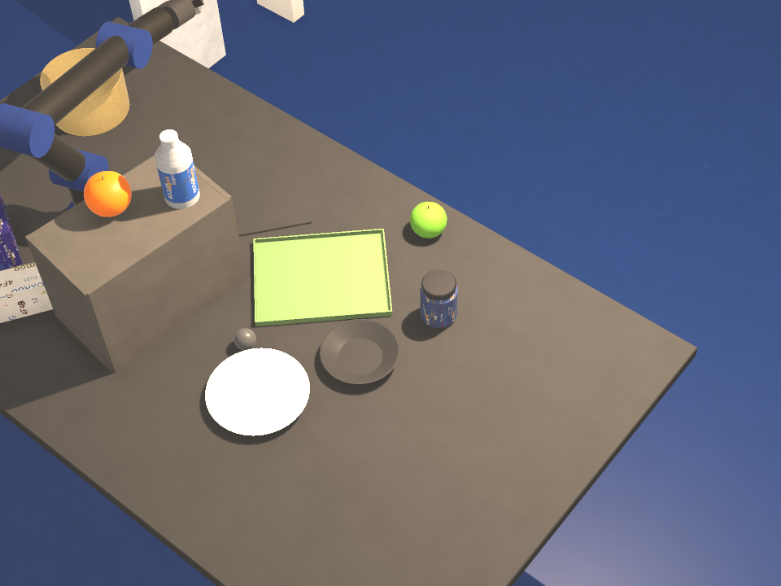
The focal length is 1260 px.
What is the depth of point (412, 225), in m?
2.41
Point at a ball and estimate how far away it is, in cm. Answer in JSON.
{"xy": [245, 338], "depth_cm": 225.4}
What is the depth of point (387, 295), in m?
2.35
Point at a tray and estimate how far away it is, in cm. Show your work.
Location: (320, 277)
Opposite edges: (254, 282), (387, 272)
Apparent size = √((387 - 254)² + (282 - 272)²) = 133 px
Actual size ≈ 25.2 cm
Distance = focal length × actual size / apparent size = 1260 × 25.2 / 133 = 238.7 cm
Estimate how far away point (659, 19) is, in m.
4.11
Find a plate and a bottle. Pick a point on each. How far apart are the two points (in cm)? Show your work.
Plate: pixel (257, 391), depth ≈ 222.2 cm
Bottle: pixel (176, 171), depth ≈ 212.1 cm
Offset in the image plane ≈ 40.0 cm
Depth offset = 222.2 - 212.1 = 10.1 cm
Total distance = √(offset in the image plane² + depth offset²) = √(40.0² + 10.1²) = 41.3 cm
